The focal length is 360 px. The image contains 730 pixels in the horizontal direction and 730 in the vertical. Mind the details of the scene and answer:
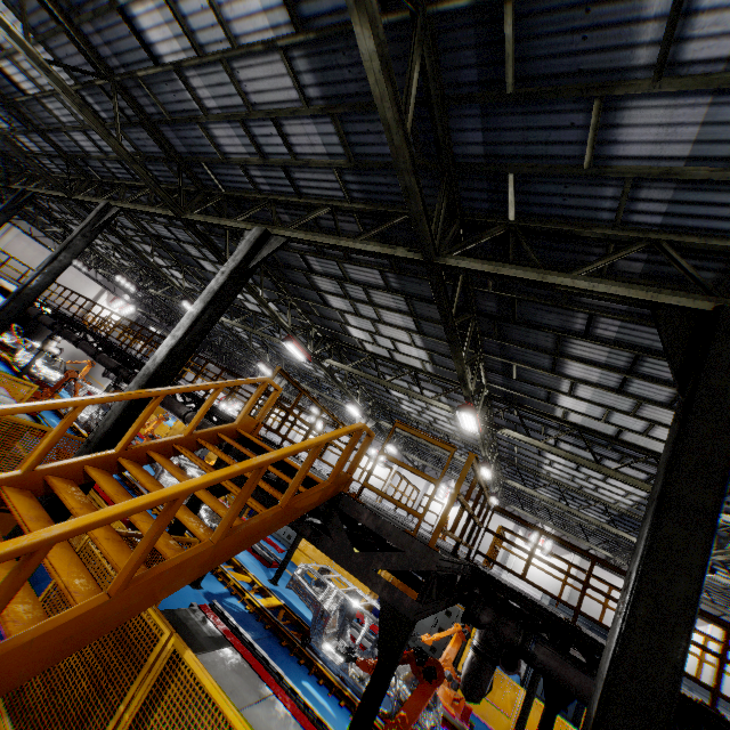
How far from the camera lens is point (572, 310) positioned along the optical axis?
7.02 metres

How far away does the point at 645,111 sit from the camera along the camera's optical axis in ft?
12.7

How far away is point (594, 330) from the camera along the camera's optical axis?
716 cm

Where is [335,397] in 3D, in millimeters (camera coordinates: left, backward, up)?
(2312, -29016, -2584)

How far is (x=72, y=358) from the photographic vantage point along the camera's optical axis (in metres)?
28.0

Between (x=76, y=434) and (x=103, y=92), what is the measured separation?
46.2ft

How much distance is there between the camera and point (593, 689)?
3186mm

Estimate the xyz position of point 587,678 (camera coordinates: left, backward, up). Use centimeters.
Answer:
(-369, -604, -518)

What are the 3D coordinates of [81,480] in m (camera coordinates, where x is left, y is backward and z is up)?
(3.43, -4.41, -1.40)

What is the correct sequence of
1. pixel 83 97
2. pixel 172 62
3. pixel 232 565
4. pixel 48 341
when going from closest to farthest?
pixel 172 62 → pixel 83 97 → pixel 232 565 → pixel 48 341

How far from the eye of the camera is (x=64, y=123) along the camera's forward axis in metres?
11.3

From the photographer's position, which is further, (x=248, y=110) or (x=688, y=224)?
(x=248, y=110)

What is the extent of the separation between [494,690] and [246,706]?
13024 millimetres

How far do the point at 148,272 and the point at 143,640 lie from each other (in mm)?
24962

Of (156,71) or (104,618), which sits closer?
(104,618)

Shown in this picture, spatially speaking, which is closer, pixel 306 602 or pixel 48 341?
pixel 306 602

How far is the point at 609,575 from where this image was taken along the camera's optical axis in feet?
87.1

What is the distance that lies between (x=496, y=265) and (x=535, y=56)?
2.41 m

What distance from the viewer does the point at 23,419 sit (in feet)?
23.5

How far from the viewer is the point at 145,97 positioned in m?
8.08

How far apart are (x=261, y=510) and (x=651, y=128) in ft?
20.1

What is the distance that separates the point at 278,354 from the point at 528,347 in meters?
19.1

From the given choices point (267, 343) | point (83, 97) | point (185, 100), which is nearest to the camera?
point (185, 100)
